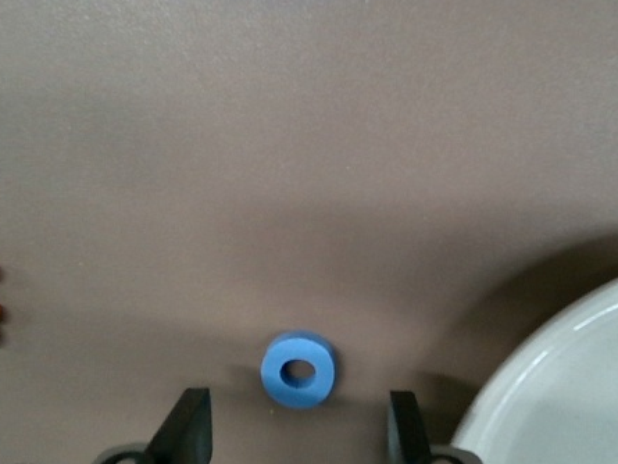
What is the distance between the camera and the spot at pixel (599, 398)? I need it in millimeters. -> ~175 millimeters
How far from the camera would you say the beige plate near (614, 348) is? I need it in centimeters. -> ~17.1 centimeters
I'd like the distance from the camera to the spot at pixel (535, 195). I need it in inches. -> ~6.6 inches
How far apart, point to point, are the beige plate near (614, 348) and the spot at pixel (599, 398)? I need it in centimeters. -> ~1.8 centimeters
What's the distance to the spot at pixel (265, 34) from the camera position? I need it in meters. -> ~0.164 meters
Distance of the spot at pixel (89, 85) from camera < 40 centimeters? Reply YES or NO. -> YES
